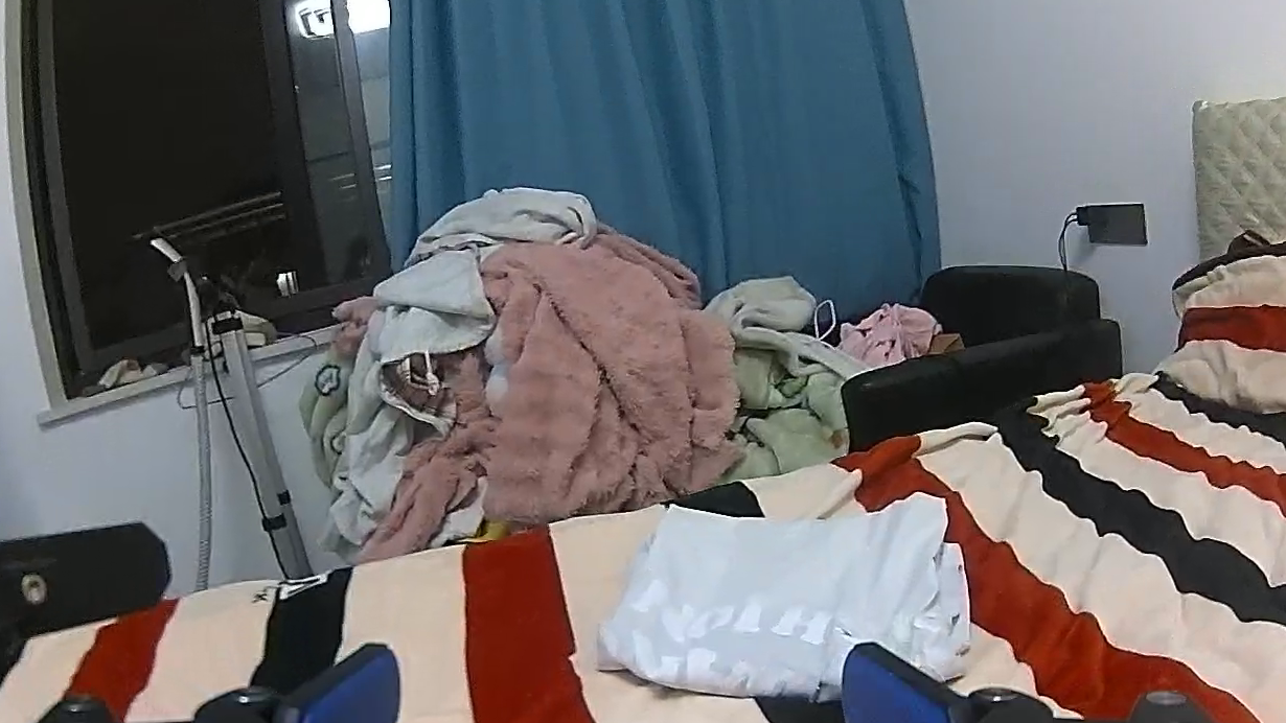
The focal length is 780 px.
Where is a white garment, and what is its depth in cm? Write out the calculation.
Position in the image: (728, 606)
Edge pixels: (615, 610), (967, 592)
Size in the image = √((967 - 615)² + (610 - 592)²) = 352 px
Actual size ≈ 26.9 cm
Depth = focal length × actual size / size in the image = 780 × 26.9 / 352 = 59.6 cm
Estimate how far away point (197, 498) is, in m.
1.690
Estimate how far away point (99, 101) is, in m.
1.523
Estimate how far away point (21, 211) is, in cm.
146.1
